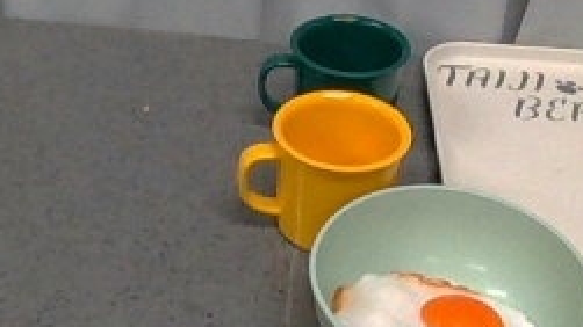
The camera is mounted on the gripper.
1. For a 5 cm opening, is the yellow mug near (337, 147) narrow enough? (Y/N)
N
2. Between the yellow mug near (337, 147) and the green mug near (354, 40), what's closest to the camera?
the yellow mug
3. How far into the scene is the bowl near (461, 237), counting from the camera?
48.0 cm
